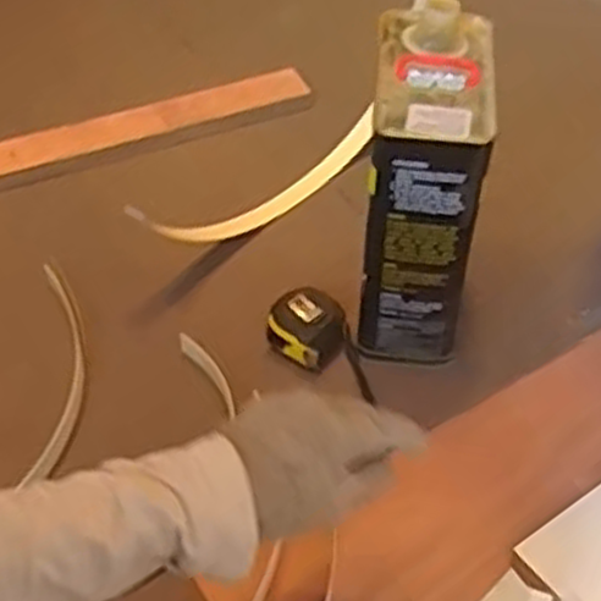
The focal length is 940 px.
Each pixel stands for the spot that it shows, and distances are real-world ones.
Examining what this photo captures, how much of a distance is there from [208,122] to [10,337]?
1.235 feet

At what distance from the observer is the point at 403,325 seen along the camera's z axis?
2.602 feet

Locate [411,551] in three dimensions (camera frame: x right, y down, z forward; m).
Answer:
(0.084, 0.191, 0.699)

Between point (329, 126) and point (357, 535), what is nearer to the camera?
point (357, 535)

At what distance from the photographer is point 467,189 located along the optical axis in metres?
0.684

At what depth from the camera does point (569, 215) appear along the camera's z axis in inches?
37.99

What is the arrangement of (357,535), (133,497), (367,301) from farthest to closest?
(367,301) > (357,535) > (133,497)

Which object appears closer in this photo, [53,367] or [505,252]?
[53,367]

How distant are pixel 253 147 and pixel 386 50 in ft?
1.173

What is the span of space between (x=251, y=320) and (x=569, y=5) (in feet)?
2.179

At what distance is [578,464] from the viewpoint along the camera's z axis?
748mm

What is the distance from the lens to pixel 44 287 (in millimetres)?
826

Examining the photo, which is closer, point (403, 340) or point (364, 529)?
point (364, 529)

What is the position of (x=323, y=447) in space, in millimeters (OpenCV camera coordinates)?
(13, 86, 544)

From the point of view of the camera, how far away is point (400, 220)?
0.708 meters

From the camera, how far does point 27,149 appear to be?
1.009 m

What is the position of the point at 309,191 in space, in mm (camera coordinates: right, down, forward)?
(10, -115, 999)

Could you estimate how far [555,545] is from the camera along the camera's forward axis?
0.685 metres

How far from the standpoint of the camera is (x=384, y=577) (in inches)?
27.10

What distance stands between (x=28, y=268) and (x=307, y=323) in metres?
0.246

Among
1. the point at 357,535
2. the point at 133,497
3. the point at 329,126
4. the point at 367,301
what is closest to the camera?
the point at 133,497

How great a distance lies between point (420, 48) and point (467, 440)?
0.316 meters

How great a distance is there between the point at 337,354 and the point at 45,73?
0.847 meters
